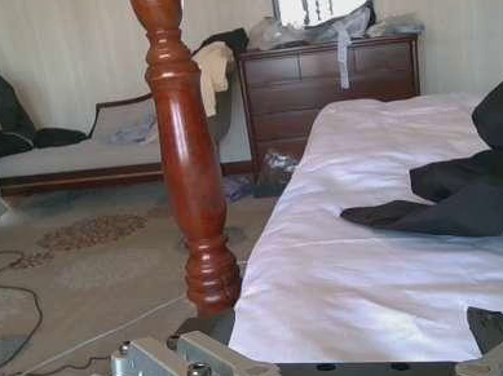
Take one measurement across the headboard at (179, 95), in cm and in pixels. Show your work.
Real span ~ 7.4 cm
Endpoints: (154, 101), (199, 92)
Span in the image = sqrt((199 - 154)**2 + (101 - 92)**2) = 46 px
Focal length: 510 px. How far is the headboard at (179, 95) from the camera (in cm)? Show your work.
Depth = focal length * real span / span in the image = 510 * 7.4 / 46 = 82.0 cm
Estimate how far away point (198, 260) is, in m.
0.895
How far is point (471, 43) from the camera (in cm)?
370.2
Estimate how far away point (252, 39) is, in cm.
336.7
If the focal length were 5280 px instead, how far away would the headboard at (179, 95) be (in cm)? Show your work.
Depth = focal length * real span / span in the image = 5280 * 7.4 / 46 = 849.4 cm
